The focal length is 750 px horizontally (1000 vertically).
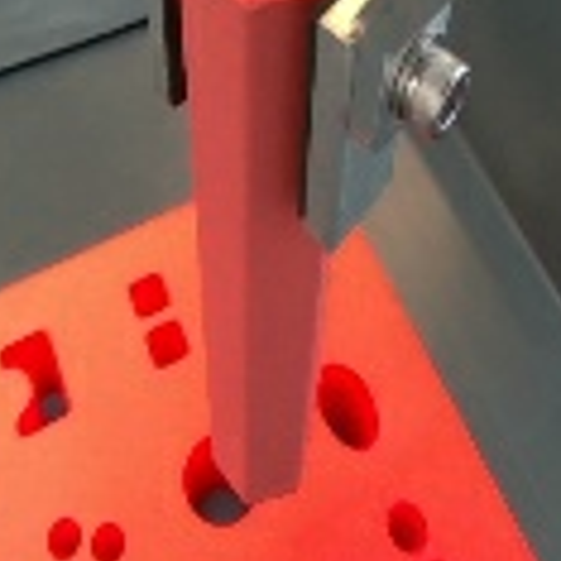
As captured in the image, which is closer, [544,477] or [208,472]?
[208,472]

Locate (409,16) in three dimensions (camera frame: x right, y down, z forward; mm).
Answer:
(19, -29, 111)

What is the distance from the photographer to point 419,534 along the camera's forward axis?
35.7 cm

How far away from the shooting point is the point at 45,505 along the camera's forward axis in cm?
33.6

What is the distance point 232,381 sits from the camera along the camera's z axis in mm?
191

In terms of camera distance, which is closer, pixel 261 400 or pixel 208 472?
pixel 261 400

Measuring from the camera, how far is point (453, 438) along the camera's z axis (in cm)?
36.8

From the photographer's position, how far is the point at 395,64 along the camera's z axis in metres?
0.115

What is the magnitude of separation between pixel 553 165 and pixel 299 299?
1.070 ft

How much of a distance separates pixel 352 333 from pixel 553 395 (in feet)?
0.440

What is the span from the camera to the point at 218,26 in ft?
0.402

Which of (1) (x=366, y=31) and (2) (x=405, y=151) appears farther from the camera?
(2) (x=405, y=151)

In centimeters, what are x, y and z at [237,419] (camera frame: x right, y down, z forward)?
(-1.2, 2.8, 20.0)

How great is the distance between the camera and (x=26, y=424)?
362 millimetres

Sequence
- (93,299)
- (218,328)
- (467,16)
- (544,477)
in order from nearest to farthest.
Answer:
(218,328) → (93,299) → (544,477) → (467,16)

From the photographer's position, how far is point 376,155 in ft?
0.449

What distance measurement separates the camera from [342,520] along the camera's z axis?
34.6 cm

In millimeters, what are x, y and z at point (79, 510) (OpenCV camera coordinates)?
(-92, 79, 336)

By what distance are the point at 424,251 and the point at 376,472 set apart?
15.3cm

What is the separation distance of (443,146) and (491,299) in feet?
0.309

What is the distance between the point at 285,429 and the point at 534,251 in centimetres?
31.8

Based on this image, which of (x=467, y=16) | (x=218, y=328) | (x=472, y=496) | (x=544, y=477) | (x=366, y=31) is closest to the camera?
(x=366, y=31)

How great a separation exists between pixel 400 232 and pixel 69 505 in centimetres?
24.7
